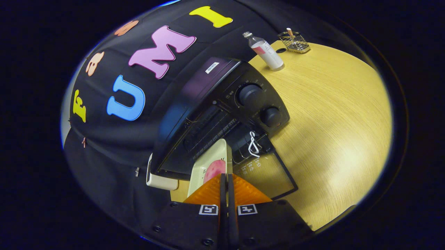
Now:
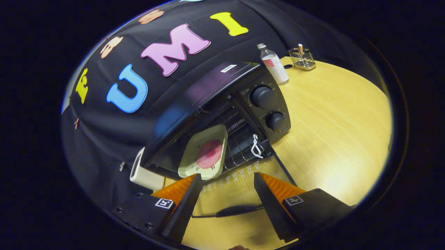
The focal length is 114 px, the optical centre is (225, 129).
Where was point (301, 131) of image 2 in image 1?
[301, 121]
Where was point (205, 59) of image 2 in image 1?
[195, 54]
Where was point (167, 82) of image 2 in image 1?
[162, 84]
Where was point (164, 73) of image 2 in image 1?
[157, 76]
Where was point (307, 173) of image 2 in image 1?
[309, 166]
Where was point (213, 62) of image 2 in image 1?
[203, 56]
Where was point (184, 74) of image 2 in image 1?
[177, 73]
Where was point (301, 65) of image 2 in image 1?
[295, 48]
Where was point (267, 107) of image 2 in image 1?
[257, 107]
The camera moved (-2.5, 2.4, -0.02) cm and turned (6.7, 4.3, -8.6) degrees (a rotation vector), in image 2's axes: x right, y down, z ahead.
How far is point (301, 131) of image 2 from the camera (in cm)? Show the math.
Match in image 1: (301, 121)
Lens distortion: too large to triangulate
Estimated depth ≈ 22.0 cm
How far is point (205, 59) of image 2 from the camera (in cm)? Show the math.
Match in image 1: (195, 54)
Lens distortion: too large to triangulate
Estimated depth ≈ 54.6 cm
